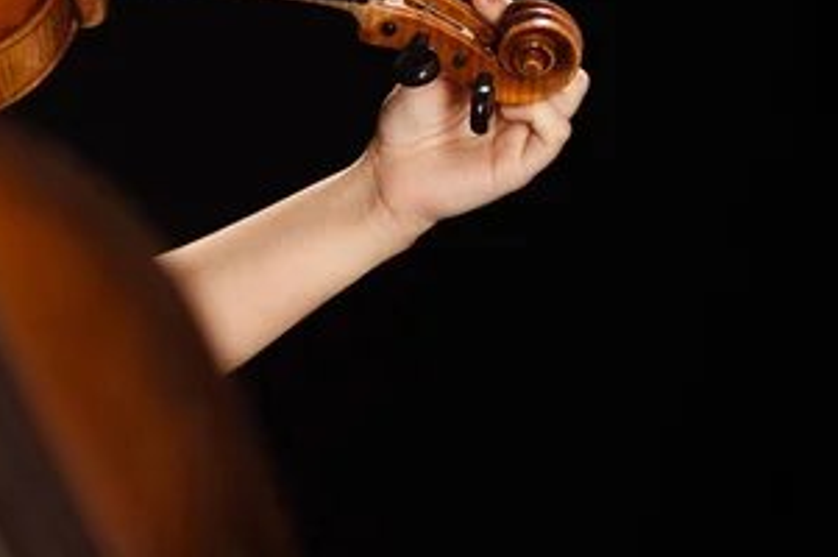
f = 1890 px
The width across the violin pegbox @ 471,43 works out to 5 centimetres.
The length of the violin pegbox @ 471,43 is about 10 centimetres.
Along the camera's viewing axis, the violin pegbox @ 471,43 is 84 centimetres out.
